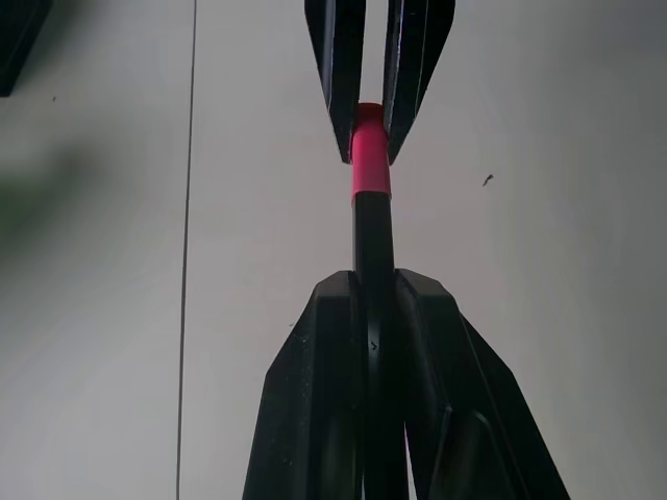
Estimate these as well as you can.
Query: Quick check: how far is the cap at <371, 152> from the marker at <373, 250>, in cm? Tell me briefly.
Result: Between the cap at <371, 152> and the marker at <373, 250>, the distance is 2.9 cm.
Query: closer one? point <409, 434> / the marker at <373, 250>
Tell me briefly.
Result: Depth-wise, of point <409, 434> and the marker at <373, 250>, the nearer is point <409, 434>.
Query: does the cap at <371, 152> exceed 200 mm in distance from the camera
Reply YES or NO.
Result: NO
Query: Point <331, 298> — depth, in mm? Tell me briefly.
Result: From the lens, point <331, 298> is about 75 mm away.
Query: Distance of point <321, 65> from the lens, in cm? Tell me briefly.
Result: Point <321, 65> is at a depth of 10.1 cm.
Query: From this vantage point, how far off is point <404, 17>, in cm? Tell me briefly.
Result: The distance from the camera to point <404, 17> is 9.0 cm.
